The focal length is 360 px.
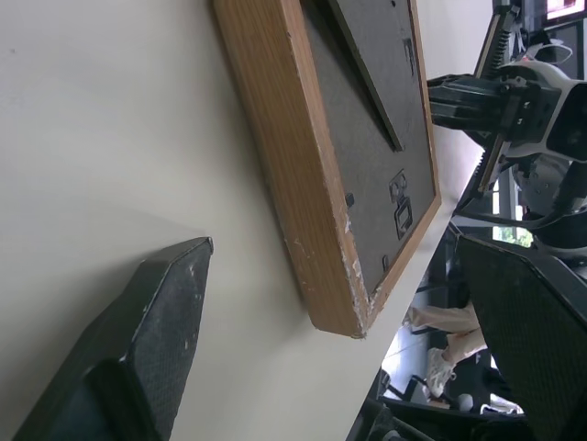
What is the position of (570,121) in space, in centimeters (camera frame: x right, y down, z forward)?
(16.9, -6.1, 21.8)

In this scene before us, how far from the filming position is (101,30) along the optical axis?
0.078 meters

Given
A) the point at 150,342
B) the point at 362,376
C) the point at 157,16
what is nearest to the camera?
the point at 150,342

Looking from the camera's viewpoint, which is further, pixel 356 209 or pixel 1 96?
pixel 356 209

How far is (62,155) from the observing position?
74 millimetres

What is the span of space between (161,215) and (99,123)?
0.026 meters

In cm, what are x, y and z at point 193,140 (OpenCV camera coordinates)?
(-2.7, -2.2, 9.8)

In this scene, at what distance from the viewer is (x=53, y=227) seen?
74 millimetres

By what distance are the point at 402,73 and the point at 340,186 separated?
0.092 m

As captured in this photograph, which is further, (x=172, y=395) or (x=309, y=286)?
(x=309, y=286)

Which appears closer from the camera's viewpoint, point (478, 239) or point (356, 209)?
point (478, 239)

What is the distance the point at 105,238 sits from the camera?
3.24 inches

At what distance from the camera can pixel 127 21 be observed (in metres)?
0.082

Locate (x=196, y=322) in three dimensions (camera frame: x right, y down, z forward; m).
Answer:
(-0.023, 0.024, 0.086)

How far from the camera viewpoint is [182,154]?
9.6 cm

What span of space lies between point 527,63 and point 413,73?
0.111 m

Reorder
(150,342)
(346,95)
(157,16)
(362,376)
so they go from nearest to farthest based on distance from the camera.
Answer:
(150,342)
(157,16)
(346,95)
(362,376)

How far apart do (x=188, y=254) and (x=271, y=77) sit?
0.167 feet

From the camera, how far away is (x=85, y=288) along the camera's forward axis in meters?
0.079

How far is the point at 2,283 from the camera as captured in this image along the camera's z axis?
0.068 m

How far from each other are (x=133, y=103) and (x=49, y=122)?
19 mm

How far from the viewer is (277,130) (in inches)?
4.02

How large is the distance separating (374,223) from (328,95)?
55 millimetres
